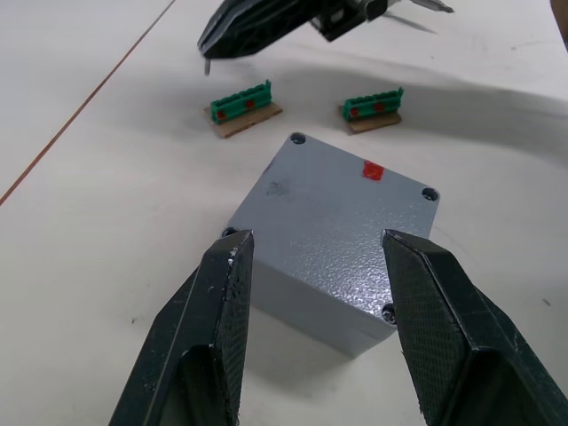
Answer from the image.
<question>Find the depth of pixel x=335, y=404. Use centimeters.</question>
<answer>It's roughly 15.6 cm from the lens.</answer>
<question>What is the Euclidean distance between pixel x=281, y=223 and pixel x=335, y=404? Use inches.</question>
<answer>I'd say 3.4 in.</answer>
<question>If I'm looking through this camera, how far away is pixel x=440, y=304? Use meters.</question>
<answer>Somewhere near 0.063 m.</answer>
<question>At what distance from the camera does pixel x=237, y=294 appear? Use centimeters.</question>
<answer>Maybe 7.4 cm.</answer>
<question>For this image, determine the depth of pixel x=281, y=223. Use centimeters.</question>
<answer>I'd estimate 14.2 cm.</answer>
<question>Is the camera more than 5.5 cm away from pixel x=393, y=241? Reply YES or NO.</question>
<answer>YES.</answer>
